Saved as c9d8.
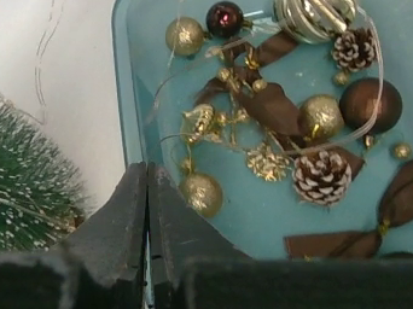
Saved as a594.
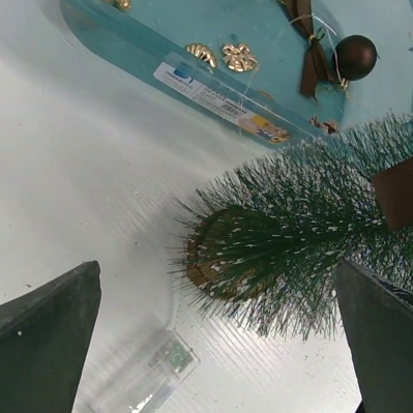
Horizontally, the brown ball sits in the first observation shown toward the right.
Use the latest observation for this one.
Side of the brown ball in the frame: right.
